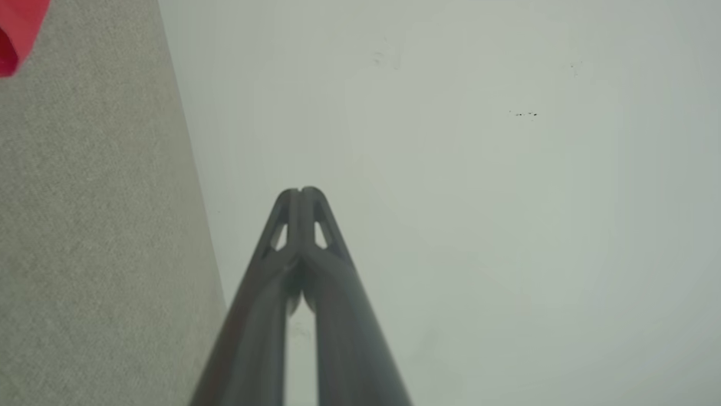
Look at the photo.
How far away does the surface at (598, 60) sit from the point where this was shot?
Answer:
About 61.1 cm
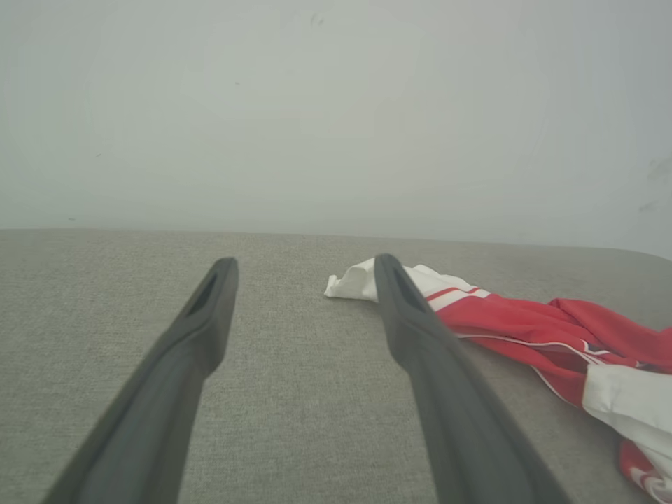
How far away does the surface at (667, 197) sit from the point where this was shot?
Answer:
About 73.2 cm
